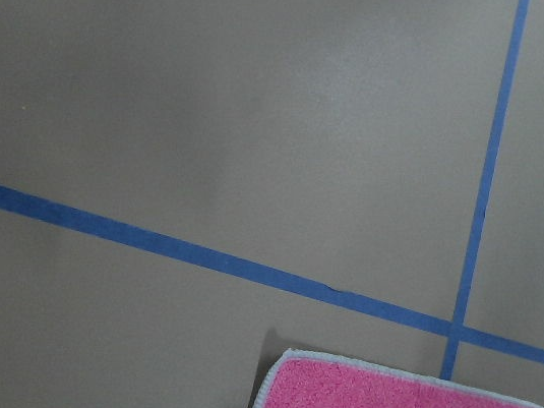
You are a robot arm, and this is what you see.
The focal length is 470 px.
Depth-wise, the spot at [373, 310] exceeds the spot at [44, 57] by 0.063 m.
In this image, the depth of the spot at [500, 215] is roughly 0.331 m.
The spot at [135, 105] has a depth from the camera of 0.243 m.
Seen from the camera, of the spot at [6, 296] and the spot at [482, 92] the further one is the spot at [482, 92].
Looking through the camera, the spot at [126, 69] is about 0.242 m away.
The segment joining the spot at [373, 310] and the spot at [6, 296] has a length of 0.199 m.
